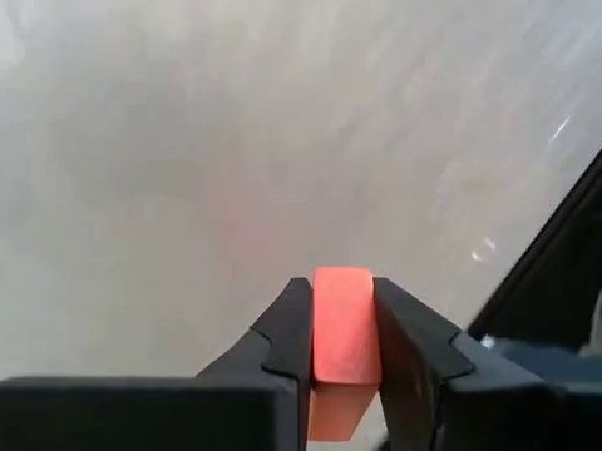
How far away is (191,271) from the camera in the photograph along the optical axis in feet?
0.523

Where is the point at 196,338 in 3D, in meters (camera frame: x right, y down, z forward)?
(-0.045, 0.049, 0.173)

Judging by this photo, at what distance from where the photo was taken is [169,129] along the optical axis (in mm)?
136

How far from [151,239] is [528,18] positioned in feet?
0.626

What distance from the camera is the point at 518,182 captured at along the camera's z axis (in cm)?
22.8

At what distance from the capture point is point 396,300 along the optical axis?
89 millimetres

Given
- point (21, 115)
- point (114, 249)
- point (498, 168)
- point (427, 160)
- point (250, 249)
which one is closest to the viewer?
point (21, 115)

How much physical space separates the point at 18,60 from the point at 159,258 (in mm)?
76

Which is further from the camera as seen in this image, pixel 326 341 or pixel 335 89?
pixel 335 89

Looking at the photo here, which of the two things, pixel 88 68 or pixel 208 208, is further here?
pixel 208 208

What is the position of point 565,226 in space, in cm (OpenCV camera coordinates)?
(16.4, 0.0, 25.5)

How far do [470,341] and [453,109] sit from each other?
14.3 centimetres

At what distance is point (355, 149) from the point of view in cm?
17.2

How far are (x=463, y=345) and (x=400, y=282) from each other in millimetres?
150

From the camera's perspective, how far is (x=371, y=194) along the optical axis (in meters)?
0.185

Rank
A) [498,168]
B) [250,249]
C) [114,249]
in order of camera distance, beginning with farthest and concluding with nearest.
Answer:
[498,168] > [250,249] > [114,249]

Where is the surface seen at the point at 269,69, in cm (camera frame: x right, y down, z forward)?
(-1.1, -5.5, 14.3)

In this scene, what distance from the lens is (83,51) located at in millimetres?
117

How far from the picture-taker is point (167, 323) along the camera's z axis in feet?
0.537

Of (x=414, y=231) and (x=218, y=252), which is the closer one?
(x=218, y=252)

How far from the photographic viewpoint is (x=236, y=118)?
0.474 ft

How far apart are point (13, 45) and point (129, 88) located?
31 mm

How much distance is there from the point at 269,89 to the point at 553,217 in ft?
0.673
